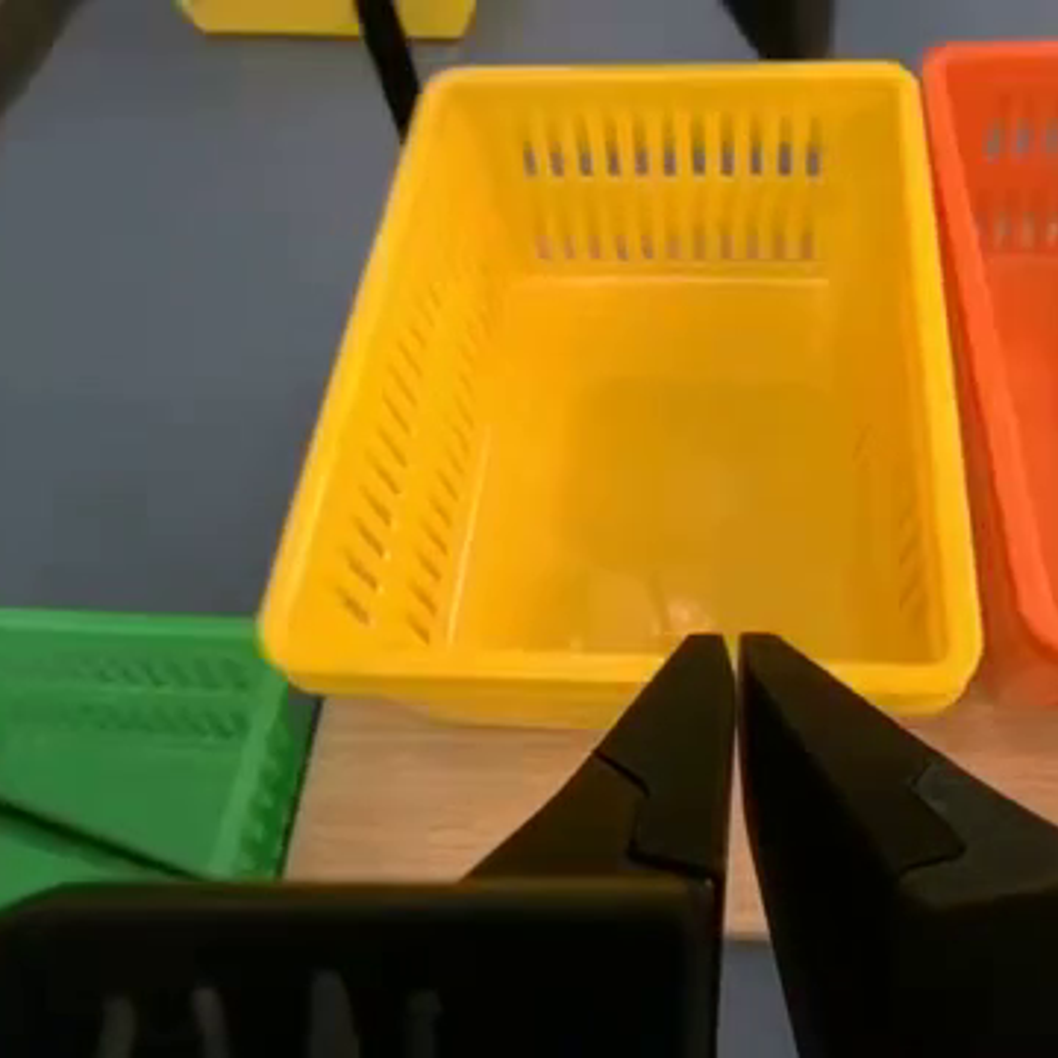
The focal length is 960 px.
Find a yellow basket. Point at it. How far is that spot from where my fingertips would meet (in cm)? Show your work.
Where the fingertips would meet: at (753, 691), depth ≈ 10.9 cm
Yellow basket: at (636, 456), depth ≈ 23.7 cm
Ahead = object depth - fingertip depth = 23.7 - 10.9 = 12.8 cm
Right of the fingertips ≈ -1.6 cm
Down from the fingertips ≈ -3.6 cm
Total distance = √(ahead² + right² + down²) = √(12.8² + (-1.6)² + (-3.6)²) = 13.4 cm
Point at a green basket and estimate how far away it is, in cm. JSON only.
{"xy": [113, 718], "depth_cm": 24.3}
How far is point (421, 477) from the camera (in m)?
0.20
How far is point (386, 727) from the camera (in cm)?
20.6
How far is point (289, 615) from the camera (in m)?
0.15
